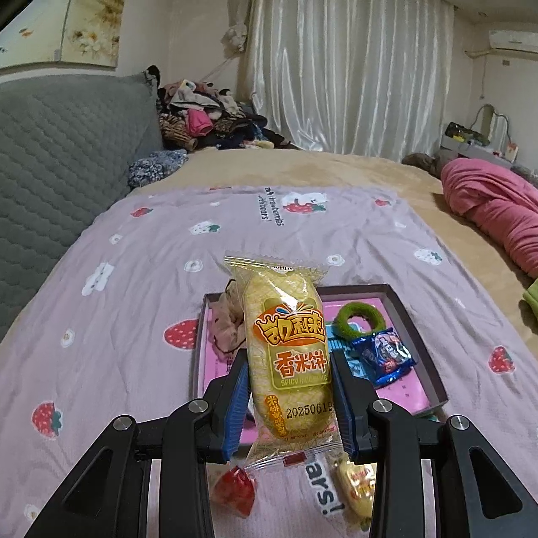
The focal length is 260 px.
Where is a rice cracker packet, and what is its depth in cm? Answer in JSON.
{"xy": [286, 339], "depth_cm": 11.0}
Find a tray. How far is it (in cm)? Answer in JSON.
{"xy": [420, 393], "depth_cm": 29.9}
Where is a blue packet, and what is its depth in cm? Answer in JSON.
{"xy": [382, 351], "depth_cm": 32.1}
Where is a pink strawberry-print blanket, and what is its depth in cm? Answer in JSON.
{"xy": [101, 345], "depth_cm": 31.1}
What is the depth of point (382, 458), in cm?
5.9
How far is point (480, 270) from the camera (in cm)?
54.0
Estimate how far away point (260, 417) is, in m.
0.099
